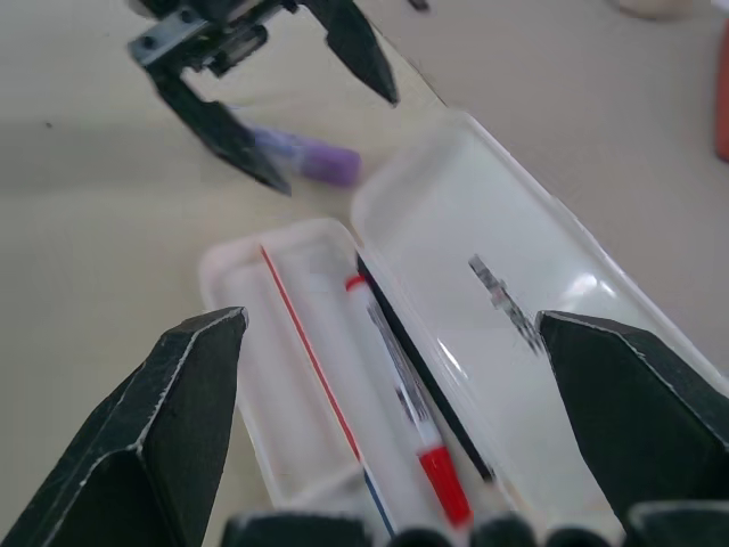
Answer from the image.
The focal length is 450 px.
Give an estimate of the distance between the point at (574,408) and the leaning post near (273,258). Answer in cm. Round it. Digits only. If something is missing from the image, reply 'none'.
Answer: none
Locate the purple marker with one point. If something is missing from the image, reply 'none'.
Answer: (305,155)
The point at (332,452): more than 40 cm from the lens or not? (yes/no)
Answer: no
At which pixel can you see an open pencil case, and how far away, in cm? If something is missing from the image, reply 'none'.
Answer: (501,286), 21 cm
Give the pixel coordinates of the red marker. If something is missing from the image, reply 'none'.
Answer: (401,399)
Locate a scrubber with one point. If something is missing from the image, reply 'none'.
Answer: none
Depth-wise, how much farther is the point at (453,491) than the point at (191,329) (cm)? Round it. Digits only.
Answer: 11
